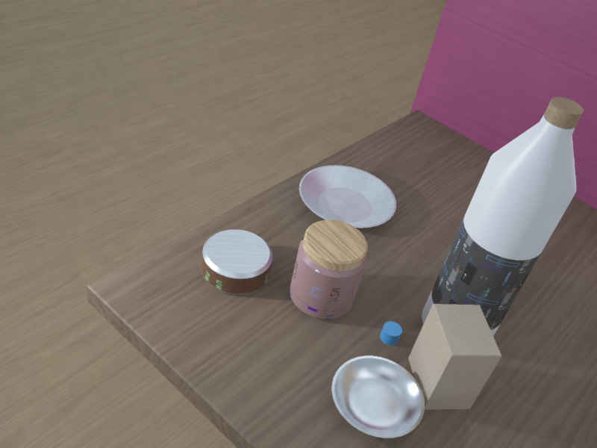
<question>Please tell me the depth of the box at column 454, row 356 as seen from the camera. Reply in plain English.</question>
<answer>Measured from the camera, the box at column 454, row 356 is 0.614 m away.</answer>
<question>What's the 3D distance the can at column 236, row 261 to the jar at column 328, row 269? Reply in plain English.</question>
<answer>Between the can at column 236, row 261 and the jar at column 328, row 269, the distance is 0.120 m.</answer>
<question>Compute the norm of the vector from the box at column 454, row 356 to the cap at column 390, row 333. Reply in plain English.</question>
<answer>The vector from the box at column 454, row 356 to the cap at column 390, row 333 has a length of 0.120 m.</answer>
<question>I want to know how far the cap at column 390, row 333 is from the camera. Reply in plain English.</question>
<answer>The depth at the cap at column 390, row 333 is 0.725 m.</answer>
<question>How far into the scene is the jar at column 328, row 269, counting from the camera? Reply in plain English.</question>
<answer>The depth of the jar at column 328, row 269 is 0.692 m.</answer>
<question>Range to the point at column 10, row 140? Reply in plain English.</question>
<answer>The distance from the camera to the point at column 10, row 140 is 1.946 m.</answer>
<question>What is the depth separation between the point at column 497, row 325 and the point at column 304, row 194, the farther of the two? Reply in plain English.</question>
<answer>The depth offset of the point at column 304, row 194 relative to the point at column 497, row 325 is 0.167 m.</answer>
